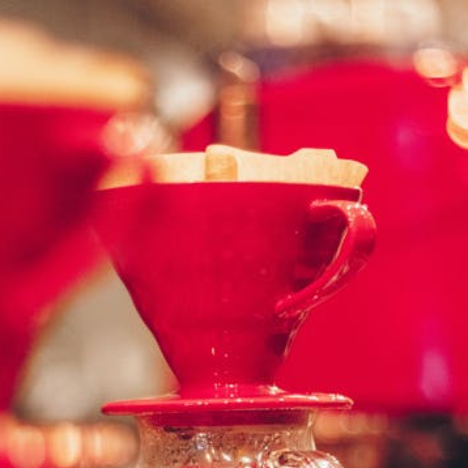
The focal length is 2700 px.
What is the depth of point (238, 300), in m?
1.132
